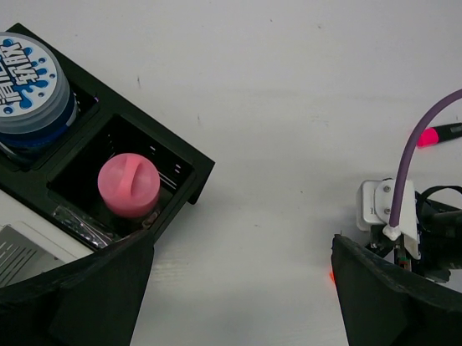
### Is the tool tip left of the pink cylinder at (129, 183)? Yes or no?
No.

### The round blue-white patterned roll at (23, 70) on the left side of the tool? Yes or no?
Yes.

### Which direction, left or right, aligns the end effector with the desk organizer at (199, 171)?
Left.

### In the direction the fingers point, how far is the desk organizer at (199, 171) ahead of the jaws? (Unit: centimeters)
10.5 centimeters.

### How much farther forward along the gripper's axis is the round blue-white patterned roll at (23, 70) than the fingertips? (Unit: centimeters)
11.6 centimeters.

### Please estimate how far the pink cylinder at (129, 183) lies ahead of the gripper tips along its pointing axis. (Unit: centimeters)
6.7 centimeters.

